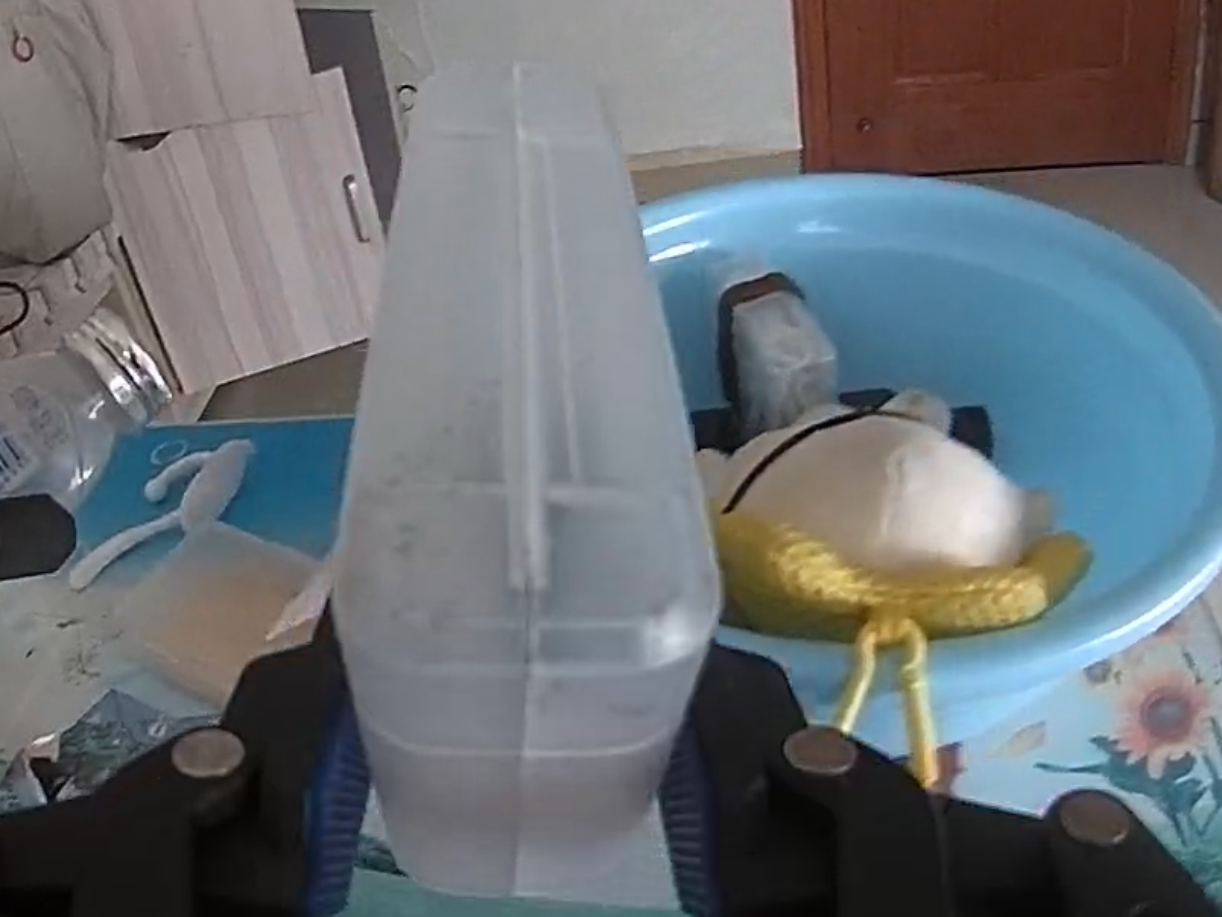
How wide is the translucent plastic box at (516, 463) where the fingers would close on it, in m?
0.032 metres
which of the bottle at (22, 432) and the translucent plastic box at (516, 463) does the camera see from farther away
The bottle
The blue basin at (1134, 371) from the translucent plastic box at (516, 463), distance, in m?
0.279 metres
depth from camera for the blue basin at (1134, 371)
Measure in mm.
267 millimetres
